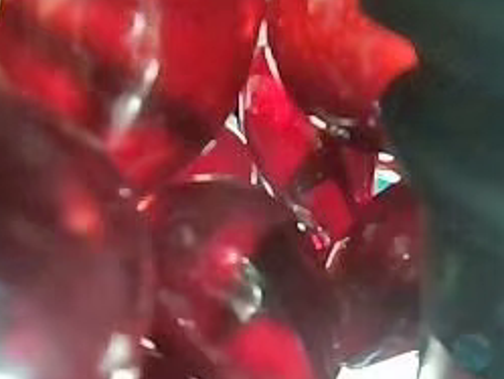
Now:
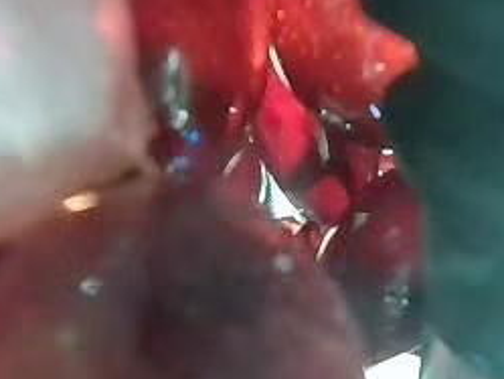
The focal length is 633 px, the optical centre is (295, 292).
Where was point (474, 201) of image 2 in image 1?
on the gripper
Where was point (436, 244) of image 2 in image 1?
on the gripper
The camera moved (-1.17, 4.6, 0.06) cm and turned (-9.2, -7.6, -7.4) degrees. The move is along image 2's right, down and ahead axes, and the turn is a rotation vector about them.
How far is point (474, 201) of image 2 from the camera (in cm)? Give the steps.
Match in image 1: it moves with the camera, so can't triangulate
Depth by eye ≈ 6.9 cm
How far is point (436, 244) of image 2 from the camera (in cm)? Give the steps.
Match in image 1: it moves with the camera, so can't triangulate
Depth by eye ≈ 7.9 cm
